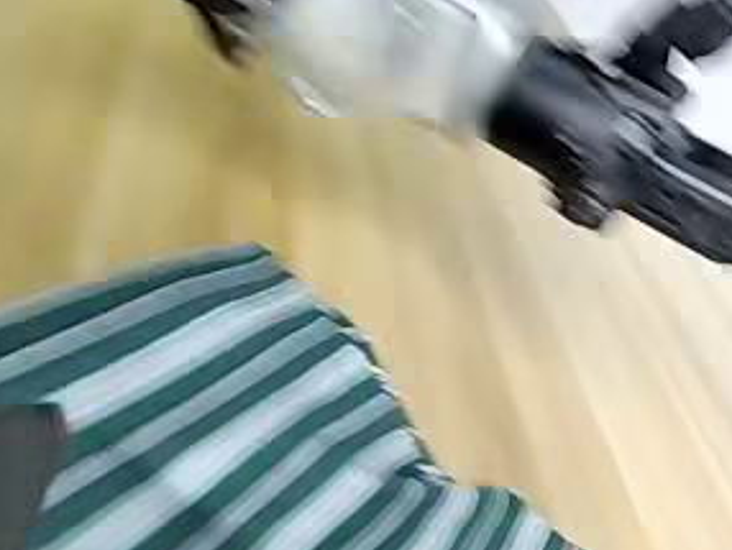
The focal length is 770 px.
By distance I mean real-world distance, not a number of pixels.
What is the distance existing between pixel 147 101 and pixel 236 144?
0.047 meters

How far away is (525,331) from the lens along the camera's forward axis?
0.450m

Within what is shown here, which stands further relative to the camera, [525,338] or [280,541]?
[525,338]

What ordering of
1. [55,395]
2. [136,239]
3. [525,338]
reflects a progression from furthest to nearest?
[525,338] → [136,239] → [55,395]

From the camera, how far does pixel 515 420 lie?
376 mm

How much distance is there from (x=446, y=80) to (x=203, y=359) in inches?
6.37

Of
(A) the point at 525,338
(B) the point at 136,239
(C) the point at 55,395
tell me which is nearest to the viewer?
(C) the point at 55,395

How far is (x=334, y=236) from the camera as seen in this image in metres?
0.398

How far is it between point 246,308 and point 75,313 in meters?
0.072

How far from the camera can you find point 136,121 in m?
0.369

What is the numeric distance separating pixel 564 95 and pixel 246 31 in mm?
135

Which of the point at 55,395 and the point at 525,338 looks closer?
the point at 55,395

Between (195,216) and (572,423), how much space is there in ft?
0.726

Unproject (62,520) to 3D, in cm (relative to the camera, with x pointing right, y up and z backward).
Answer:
(-8.3, -6.7, -20.6)

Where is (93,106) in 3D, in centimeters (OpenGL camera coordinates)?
(-12.1, 7.4, -35.8)

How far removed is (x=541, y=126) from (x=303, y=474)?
182 mm

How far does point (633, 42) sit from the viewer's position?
1.194ft

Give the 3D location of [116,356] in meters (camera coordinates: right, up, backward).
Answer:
(-0.082, -0.027, -0.256)

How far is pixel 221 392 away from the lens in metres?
0.272

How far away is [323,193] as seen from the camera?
422 millimetres

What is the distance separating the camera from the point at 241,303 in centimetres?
31.3

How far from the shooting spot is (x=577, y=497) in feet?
1.186
